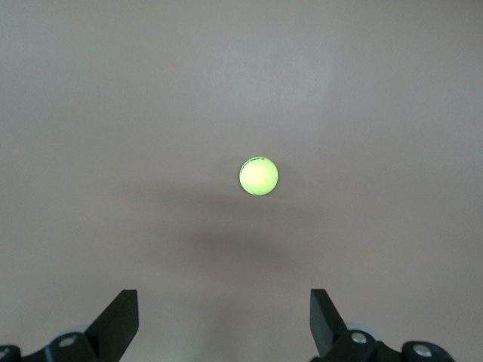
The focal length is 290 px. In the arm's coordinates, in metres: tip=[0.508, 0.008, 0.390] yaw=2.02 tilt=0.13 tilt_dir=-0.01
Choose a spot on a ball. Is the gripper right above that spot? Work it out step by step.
Ball: pixel (259, 176)
Where the gripper would land: (249, 177)
Gap right in the image ≈ 0.017 m
Gap up in the image ≈ 0.003 m
Image right, in the arm's axes = (cos(yaw), sin(yaw)) = (cos(2.02), sin(2.02)) = (-0.434, 0.901)
Image up, in the arm's axes = (-sin(yaw), cos(yaw)) = (-0.901, -0.434)
Move = gap right * image right + gap up * image up = 0.017 * (-0.434, 0.901) + 0.003 * (-0.901, -0.434) = (-0.010, 0.014) m
Target = tip + move = (0.508, 0.008) + (-0.010, 0.014) = (0.498, 0.022) m
Length of the move = sqrt((-0.010)^2 + 0.014^2) = 0.017 m
Lined up (within 0.02 m)? 0.017 < 0.02, so yes
